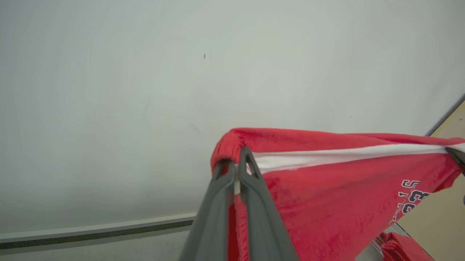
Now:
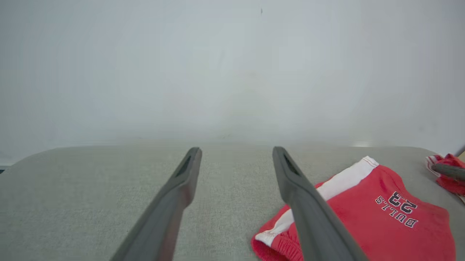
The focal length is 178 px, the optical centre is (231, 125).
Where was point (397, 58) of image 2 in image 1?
[356, 119]
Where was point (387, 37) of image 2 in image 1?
[351, 100]
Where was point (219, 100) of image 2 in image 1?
[150, 157]
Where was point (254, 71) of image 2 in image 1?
[201, 125]
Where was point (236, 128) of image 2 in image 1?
[173, 187]
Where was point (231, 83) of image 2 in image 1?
[167, 138]
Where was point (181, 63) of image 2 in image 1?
[86, 110]
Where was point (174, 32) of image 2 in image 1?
[71, 67]
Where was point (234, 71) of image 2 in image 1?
[173, 124]
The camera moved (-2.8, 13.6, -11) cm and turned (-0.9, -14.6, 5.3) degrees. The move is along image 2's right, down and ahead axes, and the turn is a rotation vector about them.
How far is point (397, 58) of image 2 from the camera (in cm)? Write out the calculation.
In image 1: (356, 119)
Lens distortion: too large to triangulate
Estimated depth ≈ 49.0 cm
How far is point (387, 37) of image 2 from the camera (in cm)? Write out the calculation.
In image 1: (351, 100)
Lens distortion: too large to triangulate
Estimated depth ≈ 45.1 cm
